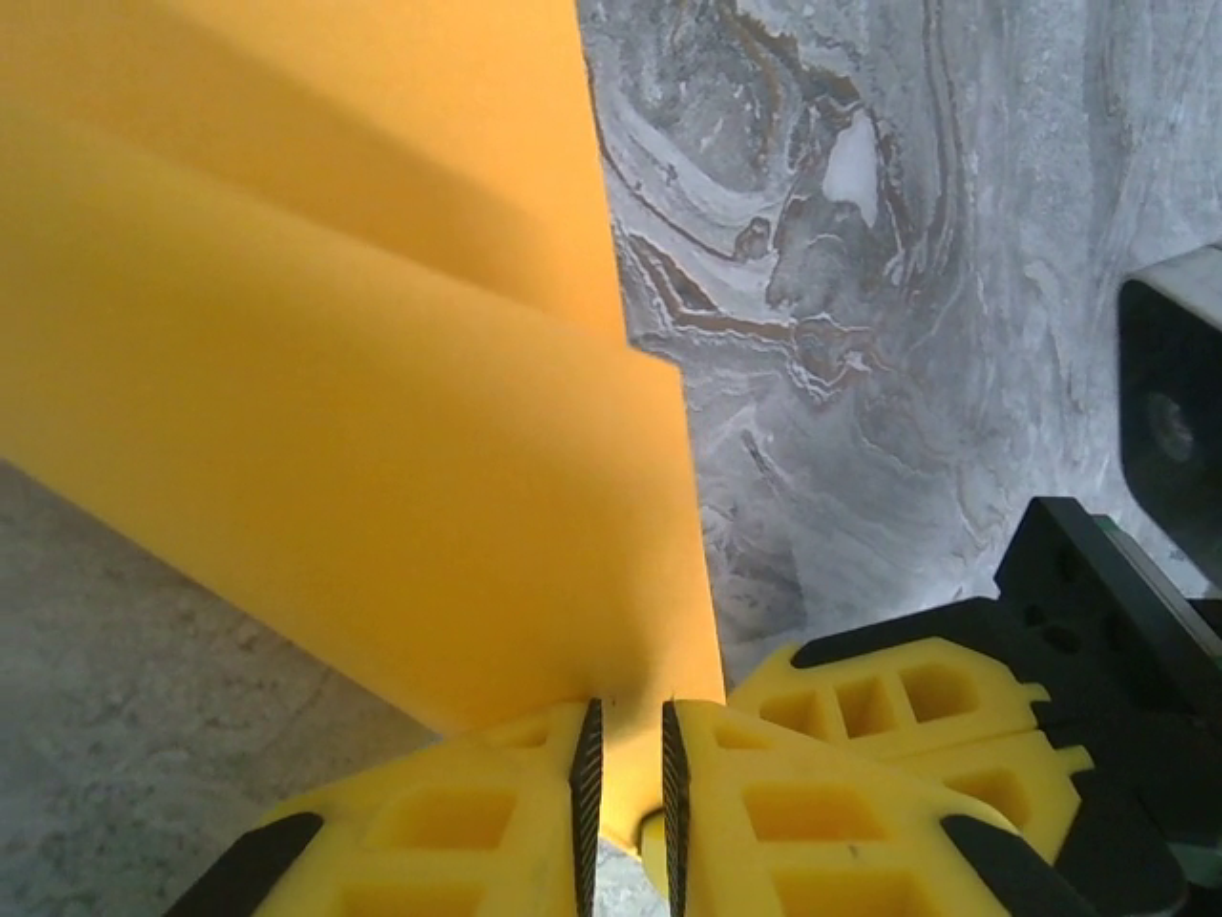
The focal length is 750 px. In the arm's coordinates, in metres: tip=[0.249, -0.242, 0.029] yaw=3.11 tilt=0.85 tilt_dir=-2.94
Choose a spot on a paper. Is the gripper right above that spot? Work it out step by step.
Paper: at (344, 383)
Where the gripper would land: (567, 705)
Gap right in the image: about -0.025 m
Gap up in the image: about 0.046 m
Image right, in the arm's axes = (cos(yaw), sin(yaw)) = (cos(3.11), sin(3.11)) = (-1.000, 0.032)
Image up, in the arm's axes = (-sin(yaw), cos(yaw)) = (-0.032, -1.000)
Move = gap right * image right + gap up * image up = -0.025 * (-1.000, 0.032) + 0.046 * (-0.032, -1.000) = (0.024, -0.047) m
Target = tip + move = (0.249, -0.242) + (0.024, -0.047) = (0.273, -0.289) m
Length of the move = sqrt(0.024^2 + (-0.047)^2) = 0.053 m
Lined up (within 0.02 m)? 0.053 >= 0.02, so no
